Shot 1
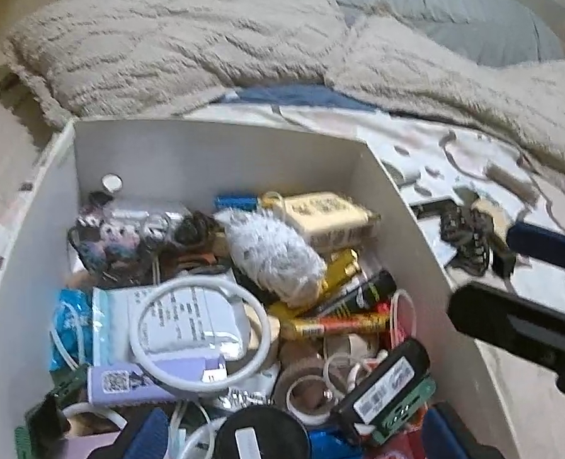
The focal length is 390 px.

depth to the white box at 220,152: 33.1 cm
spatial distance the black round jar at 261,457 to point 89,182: 27.5 cm
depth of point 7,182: 38.5 cm
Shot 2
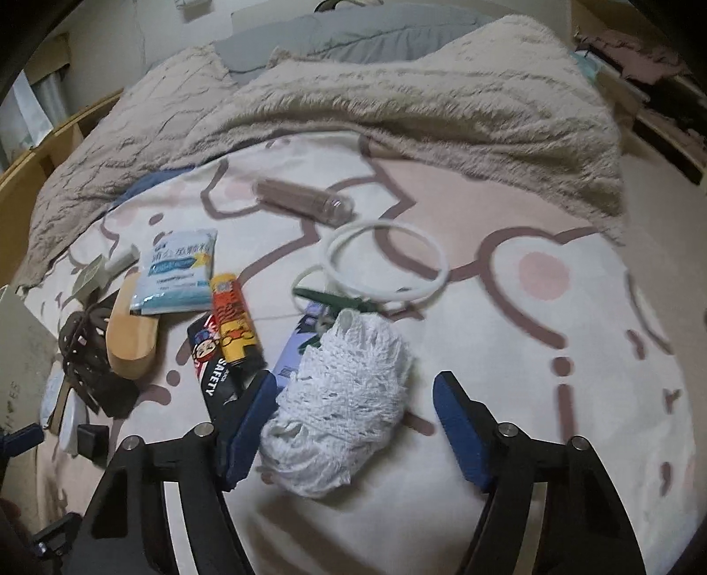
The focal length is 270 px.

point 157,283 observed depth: 16.3 cm
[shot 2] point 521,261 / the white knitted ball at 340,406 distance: 15.2 cm
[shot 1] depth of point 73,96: 42.6 cm
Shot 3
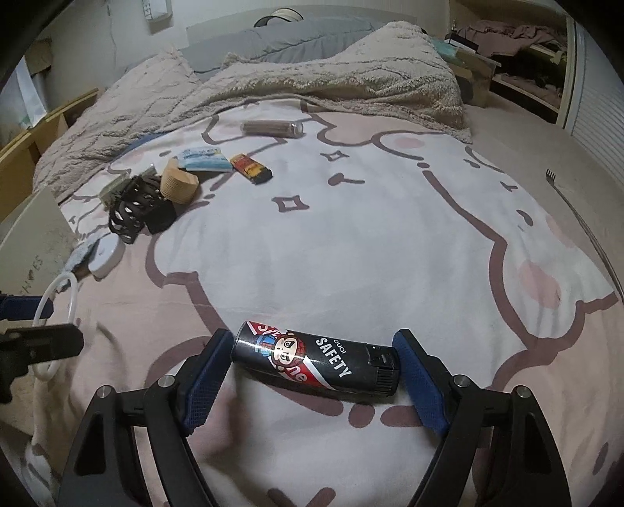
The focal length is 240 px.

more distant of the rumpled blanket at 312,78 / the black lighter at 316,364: the rumpled blanket
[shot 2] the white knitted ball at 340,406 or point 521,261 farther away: point 521,261
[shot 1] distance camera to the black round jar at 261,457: 16.1 cm
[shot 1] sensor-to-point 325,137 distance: 33.9 cm
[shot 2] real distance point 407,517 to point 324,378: 7.2 cm
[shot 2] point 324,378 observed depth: 9.6 cm
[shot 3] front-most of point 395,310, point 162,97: point 395,310
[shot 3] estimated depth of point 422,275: 14.2 cm
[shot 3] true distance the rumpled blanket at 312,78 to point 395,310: 42.4 cm
